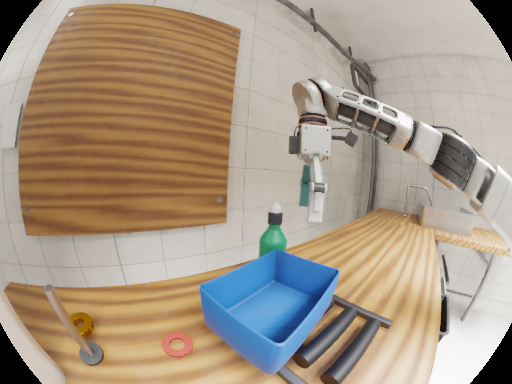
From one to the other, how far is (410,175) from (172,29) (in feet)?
7.141

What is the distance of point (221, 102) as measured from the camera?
671mm

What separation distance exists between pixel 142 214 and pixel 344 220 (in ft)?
5.593

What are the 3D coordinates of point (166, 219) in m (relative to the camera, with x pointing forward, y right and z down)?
(0.607, -0.348, 0.107)

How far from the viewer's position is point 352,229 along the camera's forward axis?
2.844 ft

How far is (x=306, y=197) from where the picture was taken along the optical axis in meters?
0.431

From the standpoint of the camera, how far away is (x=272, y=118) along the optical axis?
0.877 m

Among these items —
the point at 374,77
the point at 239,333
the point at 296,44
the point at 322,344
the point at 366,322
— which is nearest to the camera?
the point at 239,333

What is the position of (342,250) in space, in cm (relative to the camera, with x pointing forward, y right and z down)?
(61.2, 34.9, 23.6)

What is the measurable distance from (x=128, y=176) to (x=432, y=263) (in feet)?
3.969

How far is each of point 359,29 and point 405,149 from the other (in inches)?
70.73

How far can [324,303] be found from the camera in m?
0.220

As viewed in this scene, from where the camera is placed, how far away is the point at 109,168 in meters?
0.452

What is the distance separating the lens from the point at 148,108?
1.645ft

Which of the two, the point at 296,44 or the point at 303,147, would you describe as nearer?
the point at 303,147

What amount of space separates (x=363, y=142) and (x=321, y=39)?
4.005 ft

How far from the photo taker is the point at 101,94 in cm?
37.4

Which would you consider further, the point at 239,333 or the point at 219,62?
the point at 219,62

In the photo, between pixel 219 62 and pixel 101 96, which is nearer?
pixel 101 96

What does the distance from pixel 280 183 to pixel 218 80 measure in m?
0.631

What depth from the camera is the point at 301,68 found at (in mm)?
969

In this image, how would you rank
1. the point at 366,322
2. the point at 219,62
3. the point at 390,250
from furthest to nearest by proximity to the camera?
the point at 219,62 → the point at 390,250 → the point at 366,322

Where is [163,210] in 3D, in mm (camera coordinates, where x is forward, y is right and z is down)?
(596, -354, 71)
